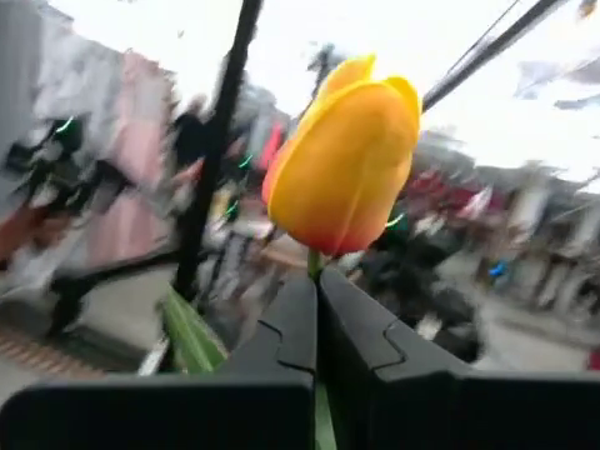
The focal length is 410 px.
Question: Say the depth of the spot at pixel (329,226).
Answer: 0.10 m

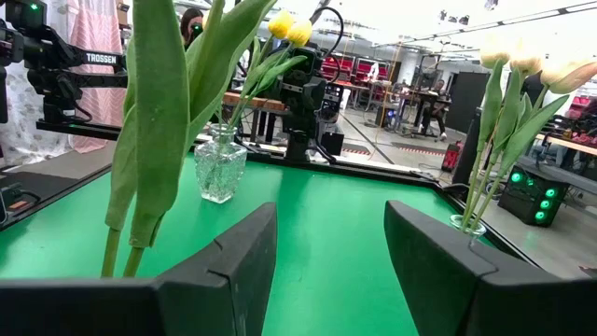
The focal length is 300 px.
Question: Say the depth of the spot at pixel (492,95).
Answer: 0.35 m

